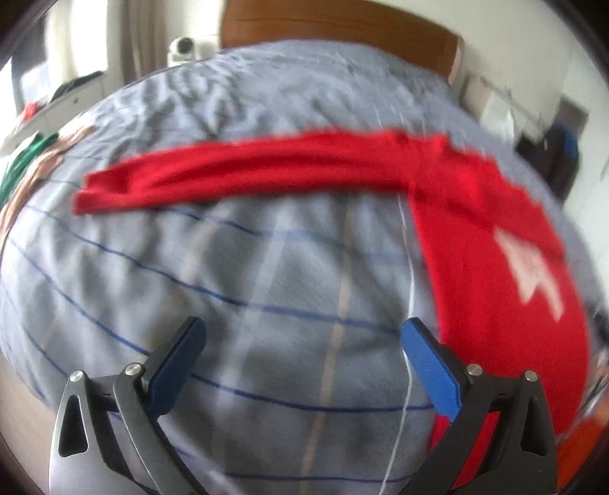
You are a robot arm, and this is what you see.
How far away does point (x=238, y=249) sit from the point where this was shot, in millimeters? Its depth is about 149 mm.
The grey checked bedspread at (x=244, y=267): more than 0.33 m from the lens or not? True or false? false
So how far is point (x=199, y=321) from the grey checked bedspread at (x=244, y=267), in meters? That's roughly 0.051 m.
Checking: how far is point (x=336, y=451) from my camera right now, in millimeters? Close to 89 mm.
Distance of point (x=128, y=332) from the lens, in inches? It's 4.0 in away.
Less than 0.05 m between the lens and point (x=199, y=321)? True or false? false
